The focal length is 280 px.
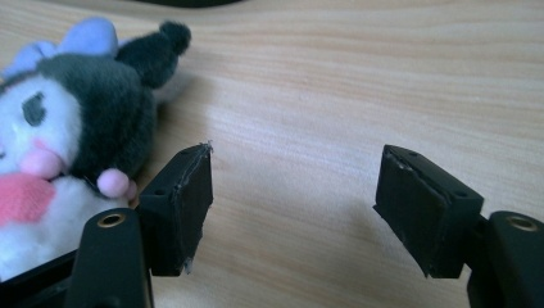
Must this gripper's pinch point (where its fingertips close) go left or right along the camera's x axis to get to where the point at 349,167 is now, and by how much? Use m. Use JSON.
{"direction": "right", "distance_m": 0.026}

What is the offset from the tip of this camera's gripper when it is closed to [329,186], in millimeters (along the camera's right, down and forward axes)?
(16, 8, 9)

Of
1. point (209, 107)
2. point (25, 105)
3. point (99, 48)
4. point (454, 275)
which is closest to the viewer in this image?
point (454, 275)

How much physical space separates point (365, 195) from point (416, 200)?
4.3 centimetres

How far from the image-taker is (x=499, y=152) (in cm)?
12.1

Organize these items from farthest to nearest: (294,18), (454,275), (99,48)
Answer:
(294,18) > (99,48) > (454,275)

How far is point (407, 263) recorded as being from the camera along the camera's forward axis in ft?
0.35

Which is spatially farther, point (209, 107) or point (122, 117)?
point (209, 107)

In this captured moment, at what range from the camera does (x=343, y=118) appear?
0.443 ft

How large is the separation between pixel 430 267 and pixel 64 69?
0.13 m

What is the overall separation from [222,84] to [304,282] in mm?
106

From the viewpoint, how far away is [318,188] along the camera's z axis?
0.12m

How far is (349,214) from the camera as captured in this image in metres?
0.12

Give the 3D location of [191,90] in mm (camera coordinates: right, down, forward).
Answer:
(-43, -34, 151)

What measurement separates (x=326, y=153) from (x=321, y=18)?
0.291 feet

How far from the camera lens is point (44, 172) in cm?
8.7

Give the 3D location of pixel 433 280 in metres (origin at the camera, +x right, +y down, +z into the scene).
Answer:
(0.060, 0.047, 0.102)

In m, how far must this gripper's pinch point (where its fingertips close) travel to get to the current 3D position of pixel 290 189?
0.01

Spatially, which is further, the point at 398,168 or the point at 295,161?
the point at 295,161

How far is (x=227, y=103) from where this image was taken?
0.14m

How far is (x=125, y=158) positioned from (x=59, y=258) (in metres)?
0.05

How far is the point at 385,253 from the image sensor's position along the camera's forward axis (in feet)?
0.35

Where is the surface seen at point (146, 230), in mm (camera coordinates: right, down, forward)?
(-30, 18, 67)

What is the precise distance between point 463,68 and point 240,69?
0.380ft

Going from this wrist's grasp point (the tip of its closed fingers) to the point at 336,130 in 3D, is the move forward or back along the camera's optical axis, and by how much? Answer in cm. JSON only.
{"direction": "forward", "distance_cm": 2.0}

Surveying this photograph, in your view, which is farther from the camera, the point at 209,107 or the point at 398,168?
the point at 209,107

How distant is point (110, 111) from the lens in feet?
0.33
